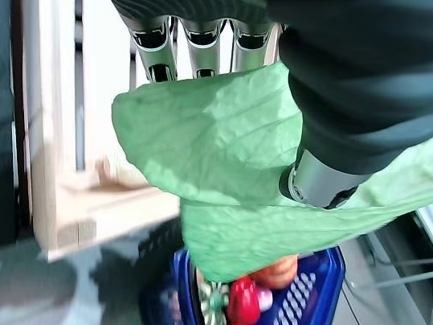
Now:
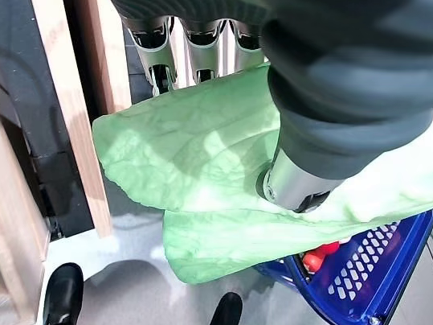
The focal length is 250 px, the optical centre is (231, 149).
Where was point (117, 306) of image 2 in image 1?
out of view
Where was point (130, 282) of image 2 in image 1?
out of view
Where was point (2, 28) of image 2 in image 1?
out of view
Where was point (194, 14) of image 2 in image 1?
on the gripper
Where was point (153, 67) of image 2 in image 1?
on the gripper
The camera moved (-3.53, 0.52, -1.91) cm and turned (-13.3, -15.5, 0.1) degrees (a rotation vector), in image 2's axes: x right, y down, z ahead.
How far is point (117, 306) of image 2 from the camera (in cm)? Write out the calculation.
In image 1: out of view, so can't triangulate
Depth by eye: about 64.0 cm
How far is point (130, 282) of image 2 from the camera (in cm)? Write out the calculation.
In image 1: out of view, so can't triangulate
Depth by eye: about 66.6 cm
